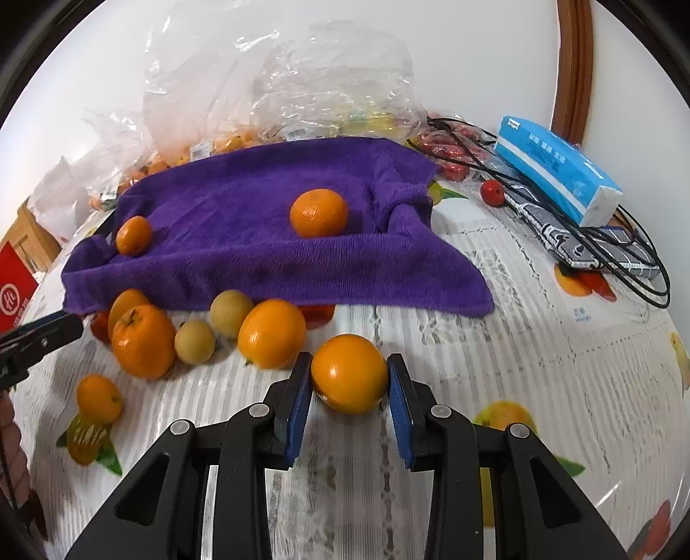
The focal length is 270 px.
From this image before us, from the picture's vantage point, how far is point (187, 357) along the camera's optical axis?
4.77 inches

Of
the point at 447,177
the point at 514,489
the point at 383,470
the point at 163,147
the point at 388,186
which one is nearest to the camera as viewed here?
the point at 514,489

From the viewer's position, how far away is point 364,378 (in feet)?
0.311

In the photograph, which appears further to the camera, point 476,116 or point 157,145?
point 476,116

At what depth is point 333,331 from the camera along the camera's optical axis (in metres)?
0.144

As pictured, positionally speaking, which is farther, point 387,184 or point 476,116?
point 476,116

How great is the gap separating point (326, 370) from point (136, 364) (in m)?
0.106

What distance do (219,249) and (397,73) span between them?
0.783 ft

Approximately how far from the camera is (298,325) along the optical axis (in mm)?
122

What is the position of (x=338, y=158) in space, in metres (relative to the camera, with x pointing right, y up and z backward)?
(-0.008, 0.138, -0.280)

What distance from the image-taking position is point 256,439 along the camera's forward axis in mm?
63

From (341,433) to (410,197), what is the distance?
0.140 meters

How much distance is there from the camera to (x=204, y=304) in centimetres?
15.5

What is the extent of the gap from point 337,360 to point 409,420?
0.126 feet

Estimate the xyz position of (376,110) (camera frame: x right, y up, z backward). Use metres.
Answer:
(0.033, 0.184, -0.246)

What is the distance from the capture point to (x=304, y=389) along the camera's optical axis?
88 millimetres

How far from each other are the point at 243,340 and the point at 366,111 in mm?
262

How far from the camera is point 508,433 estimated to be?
0.058 m

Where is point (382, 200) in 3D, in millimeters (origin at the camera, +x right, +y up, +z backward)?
(26, 55, -175)

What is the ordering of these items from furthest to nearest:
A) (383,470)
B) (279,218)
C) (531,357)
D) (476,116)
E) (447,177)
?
(476,116), (447,177), (279,218), (531,357), (383,470)

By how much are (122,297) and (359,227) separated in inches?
7.01

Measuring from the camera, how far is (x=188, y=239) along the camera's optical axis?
211 millimetres

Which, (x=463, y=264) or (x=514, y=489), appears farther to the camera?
(x=463, y=264)
